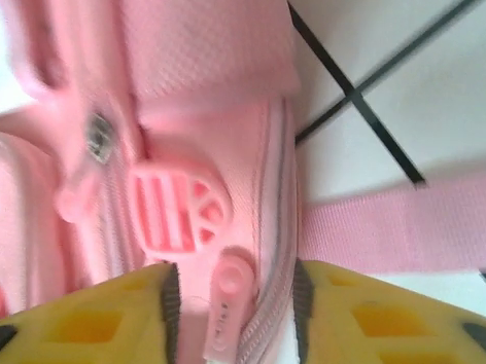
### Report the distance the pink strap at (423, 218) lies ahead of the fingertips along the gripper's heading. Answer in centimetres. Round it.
3 cm.

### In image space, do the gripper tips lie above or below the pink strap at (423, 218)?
In the photo, the gripper tips are below the pink strap at (423, 218).

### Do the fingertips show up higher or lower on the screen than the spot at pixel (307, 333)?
In the picture, the fingertips appear higher than the spot at pixel (307, 333).

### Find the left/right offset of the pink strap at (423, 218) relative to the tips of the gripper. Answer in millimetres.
For the pink strap at (423, 218): 59 mm to the right.

